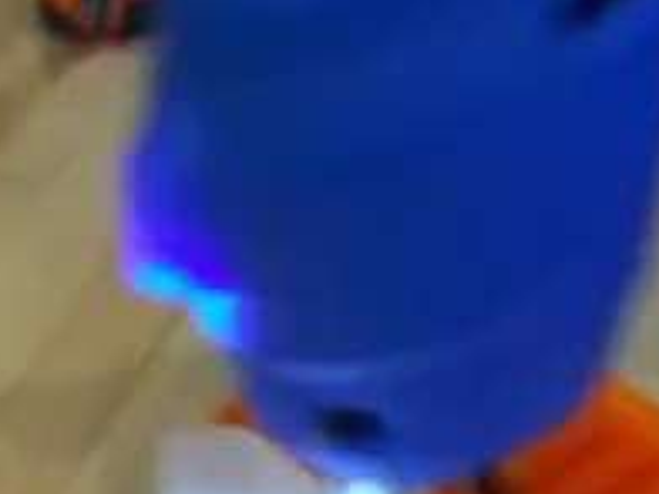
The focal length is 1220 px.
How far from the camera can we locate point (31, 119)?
0.616 metres

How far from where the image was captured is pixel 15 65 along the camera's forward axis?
664 mm

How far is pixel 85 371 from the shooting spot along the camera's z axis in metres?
0.460

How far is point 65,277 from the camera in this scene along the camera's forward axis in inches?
20.00

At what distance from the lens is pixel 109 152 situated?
1.956 feet

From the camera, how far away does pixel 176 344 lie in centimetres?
48.0

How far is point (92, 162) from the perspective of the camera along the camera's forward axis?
0.588 metres

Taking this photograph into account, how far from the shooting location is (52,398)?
1.463 ft
